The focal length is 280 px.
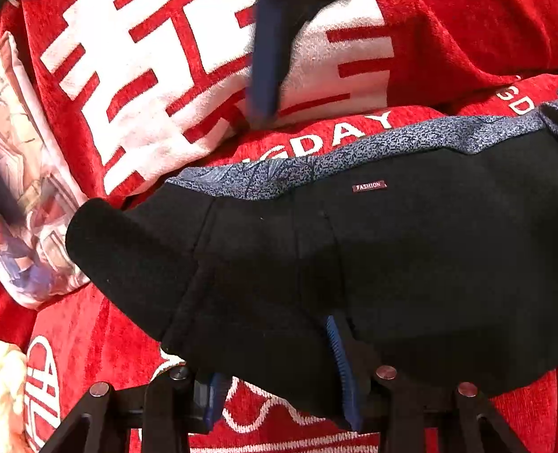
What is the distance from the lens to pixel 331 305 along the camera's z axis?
0.427ft

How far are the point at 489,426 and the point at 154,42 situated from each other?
0.340 metres

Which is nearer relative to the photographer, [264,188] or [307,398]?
[307,398]

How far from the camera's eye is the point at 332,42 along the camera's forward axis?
193 millimetres

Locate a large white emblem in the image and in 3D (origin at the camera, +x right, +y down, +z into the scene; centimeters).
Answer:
(214,47), at (-5.8, -16.3, 20.7)

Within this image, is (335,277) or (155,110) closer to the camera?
(335,277)

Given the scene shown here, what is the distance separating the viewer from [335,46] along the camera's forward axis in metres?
0.195

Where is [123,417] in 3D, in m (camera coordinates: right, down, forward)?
(-0.047, 0.056, 0.057)

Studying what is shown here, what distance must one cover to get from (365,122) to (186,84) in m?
0.180

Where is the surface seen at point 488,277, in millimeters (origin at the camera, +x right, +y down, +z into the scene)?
(114, 26, 116)

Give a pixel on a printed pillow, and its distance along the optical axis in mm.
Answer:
[52,223], 243 mm

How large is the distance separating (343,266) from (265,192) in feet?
0.242

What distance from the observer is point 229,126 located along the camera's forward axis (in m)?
0.273

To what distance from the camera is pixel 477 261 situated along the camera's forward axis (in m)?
0.122

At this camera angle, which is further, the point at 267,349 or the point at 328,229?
the point at 328,229

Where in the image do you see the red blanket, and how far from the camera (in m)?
(89, 342), 0.254 m

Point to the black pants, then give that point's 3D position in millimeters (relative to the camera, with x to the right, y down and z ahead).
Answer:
(415,257), at (74, 16, 136)

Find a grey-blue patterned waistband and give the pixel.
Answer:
(326, 159)

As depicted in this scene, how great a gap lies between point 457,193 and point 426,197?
0.023 meters

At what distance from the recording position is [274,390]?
84 millimetres

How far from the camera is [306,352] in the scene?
0.089 meters

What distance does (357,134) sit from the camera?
0.252 meters
